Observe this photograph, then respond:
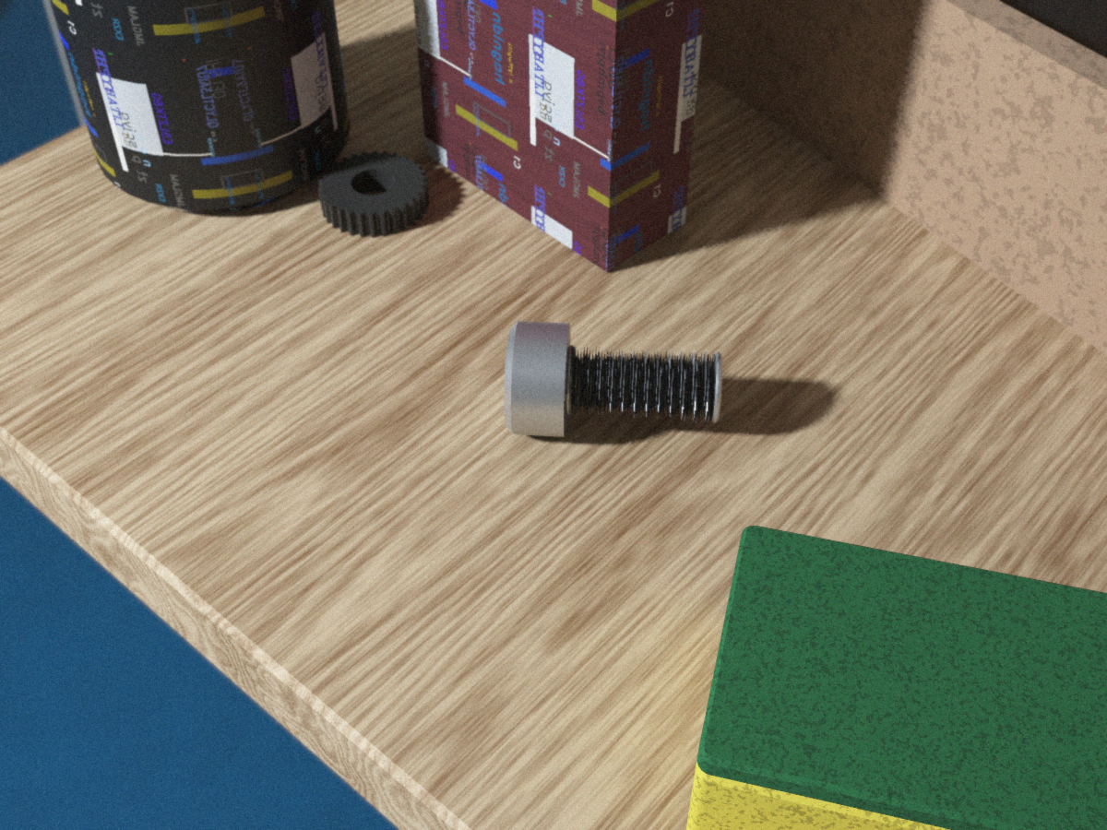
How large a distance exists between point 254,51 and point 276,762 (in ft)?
3.404

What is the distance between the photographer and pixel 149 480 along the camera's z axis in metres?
0.354

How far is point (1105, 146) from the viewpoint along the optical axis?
1.175 feet

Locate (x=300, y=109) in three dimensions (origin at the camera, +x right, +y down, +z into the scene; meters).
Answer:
(-0.081, -0.097, 0.419)

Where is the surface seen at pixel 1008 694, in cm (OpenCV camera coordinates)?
(9.1, 5.6, 26.4)

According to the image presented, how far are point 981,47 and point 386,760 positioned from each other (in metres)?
0.258

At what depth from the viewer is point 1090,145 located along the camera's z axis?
362 millimetres

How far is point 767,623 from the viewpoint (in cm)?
27.6

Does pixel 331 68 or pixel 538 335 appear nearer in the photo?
pixel 538 335

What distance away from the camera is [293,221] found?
1.420 ft

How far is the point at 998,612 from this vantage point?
0.278 metres

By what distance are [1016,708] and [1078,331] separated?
0.554 feet

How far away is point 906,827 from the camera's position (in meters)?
0.252

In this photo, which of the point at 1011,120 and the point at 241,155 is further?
the point at 241,155

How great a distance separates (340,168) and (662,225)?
109mm

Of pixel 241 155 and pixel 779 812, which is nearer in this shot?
pixel 779 812

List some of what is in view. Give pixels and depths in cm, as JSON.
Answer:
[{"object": "gear", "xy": [374, 209], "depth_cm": 42.2}]

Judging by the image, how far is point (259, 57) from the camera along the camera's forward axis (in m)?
0.397
